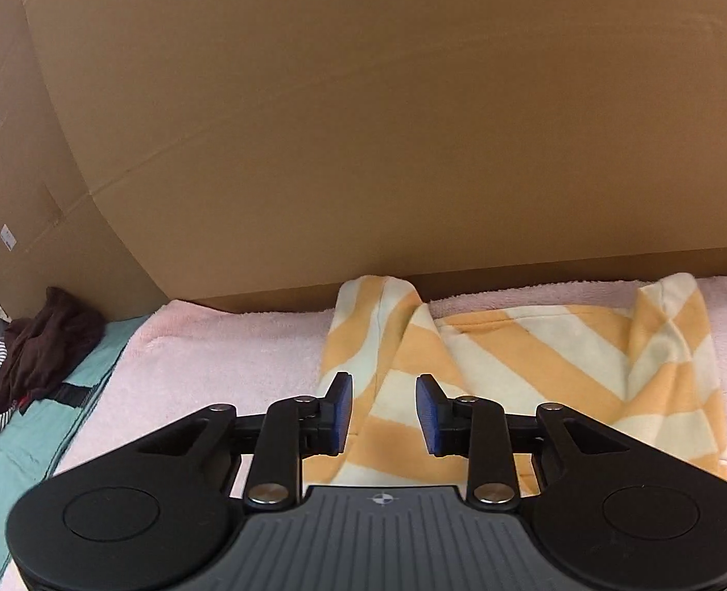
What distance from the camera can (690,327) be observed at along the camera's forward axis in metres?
0.141

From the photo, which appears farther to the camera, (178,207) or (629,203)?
(178,207)

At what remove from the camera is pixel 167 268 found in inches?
12.95

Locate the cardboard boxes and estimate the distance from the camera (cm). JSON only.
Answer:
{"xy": [380, 132], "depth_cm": 19.2}

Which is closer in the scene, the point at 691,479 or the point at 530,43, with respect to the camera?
the point at 691,479

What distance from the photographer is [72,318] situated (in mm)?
415

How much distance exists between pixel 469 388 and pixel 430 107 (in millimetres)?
142

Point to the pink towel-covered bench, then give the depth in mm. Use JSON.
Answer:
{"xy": [224, 355], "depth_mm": 302}

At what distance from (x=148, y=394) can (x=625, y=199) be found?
38.4cm

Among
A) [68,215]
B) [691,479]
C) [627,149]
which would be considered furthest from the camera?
[68,215]

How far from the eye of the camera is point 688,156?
0.459 ft

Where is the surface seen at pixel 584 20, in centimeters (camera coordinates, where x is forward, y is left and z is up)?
(11.7, -9.7, 12.4)

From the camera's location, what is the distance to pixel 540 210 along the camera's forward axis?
0.650 feet

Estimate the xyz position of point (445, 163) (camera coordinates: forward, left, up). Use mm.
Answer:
(196, -44, 71)

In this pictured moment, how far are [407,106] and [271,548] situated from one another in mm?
191

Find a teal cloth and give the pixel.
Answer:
(29, 447)

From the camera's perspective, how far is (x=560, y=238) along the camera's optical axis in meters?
0.208

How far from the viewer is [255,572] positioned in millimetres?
41

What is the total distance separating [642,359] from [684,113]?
12.8 centimetres

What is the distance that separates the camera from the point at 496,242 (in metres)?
0.224

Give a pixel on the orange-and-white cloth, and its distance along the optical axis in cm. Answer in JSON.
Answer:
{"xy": [535, 364], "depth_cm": 17.6}
